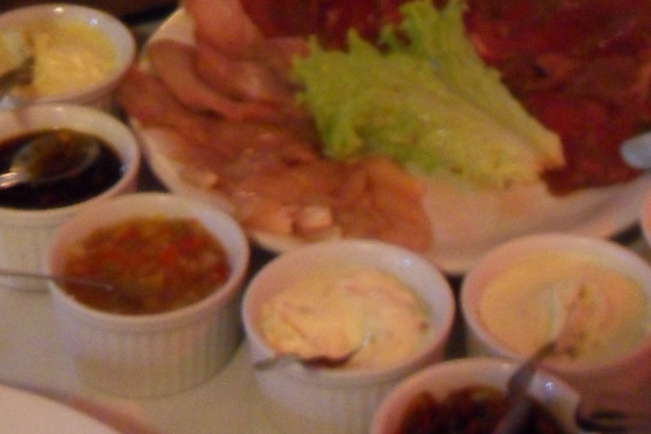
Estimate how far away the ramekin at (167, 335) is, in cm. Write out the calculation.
Endpoints: (148, 192), (148, 398)
Real size ~ 7.2 cm
Size in the image = 398 - 192 = 206 px
Focal length ~ 1930 px
Distance = focal length * real size / size in the image = 1930 * 7.2 / 206 = 67.5 cm
